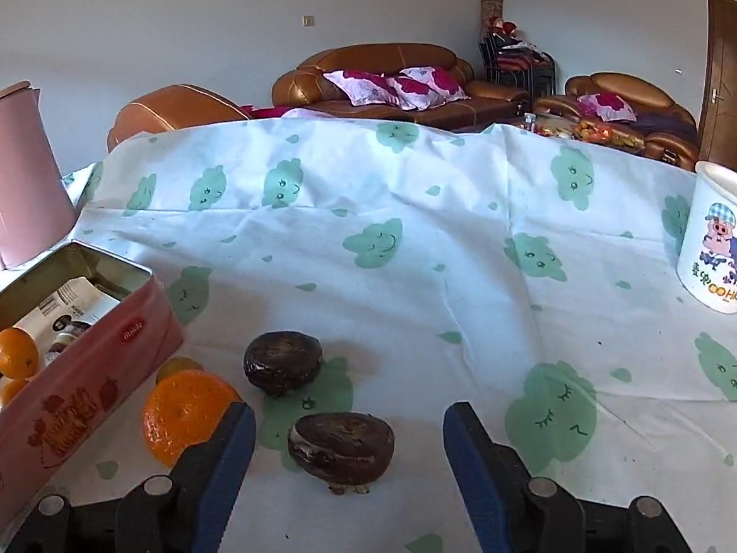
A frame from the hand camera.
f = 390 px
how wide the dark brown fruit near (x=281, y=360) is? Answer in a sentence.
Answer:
I'd estimate 3.8 centimetres.
